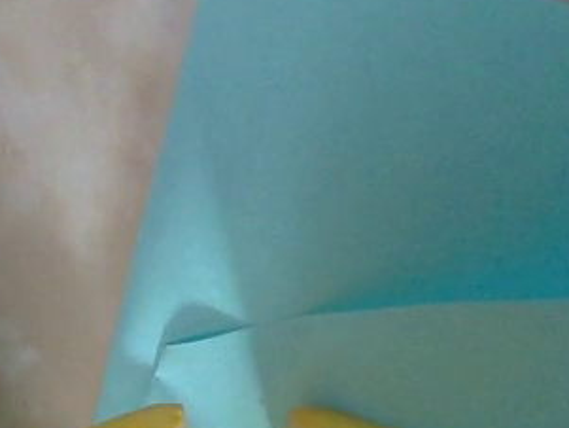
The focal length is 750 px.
point (178,63) range from camera: 95 millimetres
distance from camera to point (34,192): 118 millimetres
camera depth of point (23,226): 121 millimetres
point (310,12) z-depth: 82 millimetres
depth at point (518,273): 75 millimetres
viewer distance to point (469,330): 80 millimetres
point (150,84) distance from lens: 98 millimetres
